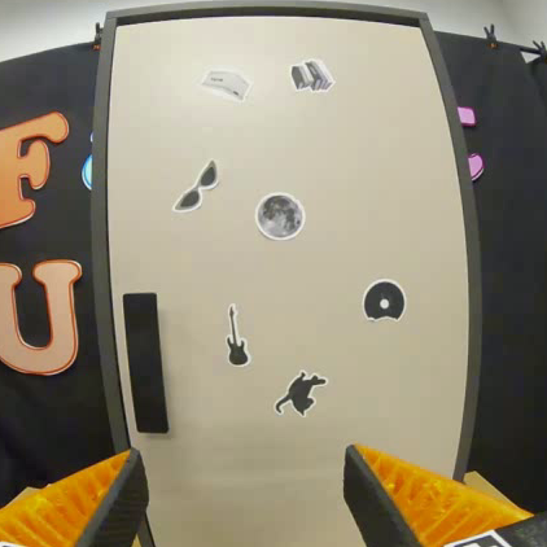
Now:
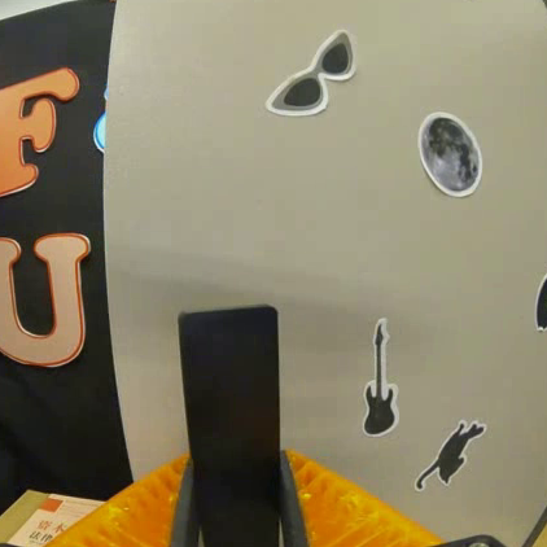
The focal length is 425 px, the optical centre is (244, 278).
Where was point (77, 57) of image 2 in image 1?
[66, 102]
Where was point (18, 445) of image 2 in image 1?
[17, 446]
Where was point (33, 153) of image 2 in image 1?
[30, 190]
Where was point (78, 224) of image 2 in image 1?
[71, 252]
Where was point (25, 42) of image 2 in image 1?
[20, 85]
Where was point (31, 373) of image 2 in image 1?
[31, 381]
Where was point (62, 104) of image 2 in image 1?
[55, 146]
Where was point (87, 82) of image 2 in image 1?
[76, 125]
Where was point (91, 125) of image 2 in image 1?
[79, 165]
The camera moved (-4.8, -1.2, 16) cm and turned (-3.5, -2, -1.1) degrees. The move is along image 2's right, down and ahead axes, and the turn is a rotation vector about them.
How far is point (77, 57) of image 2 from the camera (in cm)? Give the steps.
Same point in image 1: (66, 102)
Lens distortion: too large to triangulate
Depth by eye ≈ 76.5 cm
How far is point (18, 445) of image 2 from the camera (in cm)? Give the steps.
Same point in image 1: (17, 446)
Lens distortion: too large to triangulate
Depth by eye ≈ 78.3 cm
